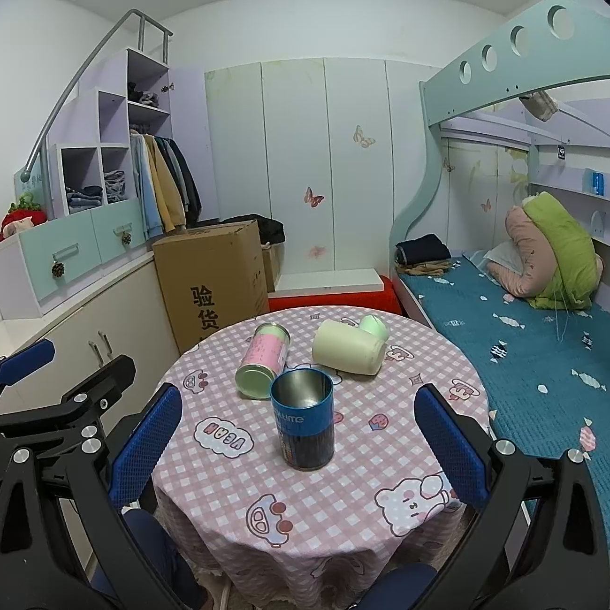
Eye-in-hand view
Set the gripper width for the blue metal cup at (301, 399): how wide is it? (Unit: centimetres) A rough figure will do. 6 cm or so.
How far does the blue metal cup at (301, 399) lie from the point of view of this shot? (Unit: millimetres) Its depth is about 307 mm.
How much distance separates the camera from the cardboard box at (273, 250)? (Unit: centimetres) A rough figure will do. The camera is 170 cm from the cardboard box at (273, 250).
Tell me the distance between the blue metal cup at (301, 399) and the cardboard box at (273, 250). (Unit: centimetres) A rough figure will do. Looks like 146 cm.
